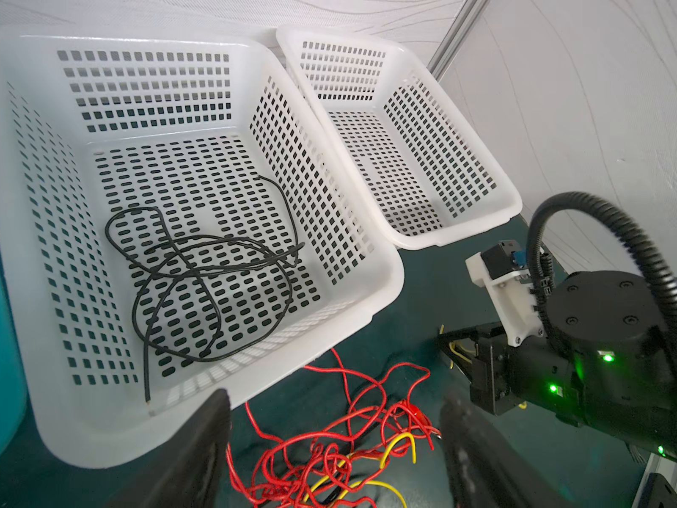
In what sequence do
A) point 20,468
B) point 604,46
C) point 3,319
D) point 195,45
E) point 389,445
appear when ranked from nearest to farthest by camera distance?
1. point 3,319
2. point 20,468
3. point 389,445
4. point 195,45
5. point 604,46

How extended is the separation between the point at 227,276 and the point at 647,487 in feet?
1.952

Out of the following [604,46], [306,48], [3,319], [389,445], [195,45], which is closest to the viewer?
[3,319]

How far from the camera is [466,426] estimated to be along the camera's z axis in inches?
3.13

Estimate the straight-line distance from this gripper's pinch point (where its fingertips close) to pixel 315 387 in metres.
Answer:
0.220

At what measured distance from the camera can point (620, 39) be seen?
0.440 m

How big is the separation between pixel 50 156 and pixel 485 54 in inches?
28.87

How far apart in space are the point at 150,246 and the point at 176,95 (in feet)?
0.582

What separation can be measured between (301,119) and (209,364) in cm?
26.0

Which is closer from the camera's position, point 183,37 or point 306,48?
point 183,37

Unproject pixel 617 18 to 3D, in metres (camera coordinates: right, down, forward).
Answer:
(0.433, -0.342, 0.436)

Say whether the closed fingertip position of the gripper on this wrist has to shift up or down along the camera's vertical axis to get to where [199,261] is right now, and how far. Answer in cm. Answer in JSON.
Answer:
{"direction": "up", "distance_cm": 4.0}

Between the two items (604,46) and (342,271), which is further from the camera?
(604,46)

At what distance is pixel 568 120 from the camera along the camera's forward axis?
0.518m

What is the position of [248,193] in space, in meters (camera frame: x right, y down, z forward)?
(-0.117, -0.074, 0.365)

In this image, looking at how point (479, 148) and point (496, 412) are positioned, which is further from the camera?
point (479, 148)

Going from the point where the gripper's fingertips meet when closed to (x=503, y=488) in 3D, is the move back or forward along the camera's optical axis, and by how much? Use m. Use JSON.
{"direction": "back", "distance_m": 0.032}

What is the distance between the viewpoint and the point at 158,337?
264 mm

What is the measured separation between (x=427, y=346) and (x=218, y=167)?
34.6cm

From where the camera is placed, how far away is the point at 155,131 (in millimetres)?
349

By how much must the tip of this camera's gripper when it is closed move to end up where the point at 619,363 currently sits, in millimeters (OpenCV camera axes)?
(160, 9, 68)

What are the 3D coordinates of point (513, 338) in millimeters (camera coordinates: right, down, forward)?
(159, 71, 264)

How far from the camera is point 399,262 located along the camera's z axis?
10.75 inches

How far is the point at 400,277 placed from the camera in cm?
26.7

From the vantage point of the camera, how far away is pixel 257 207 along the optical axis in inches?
14.21

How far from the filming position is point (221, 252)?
0.318 metres

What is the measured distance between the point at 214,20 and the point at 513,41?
54.7 centimetres
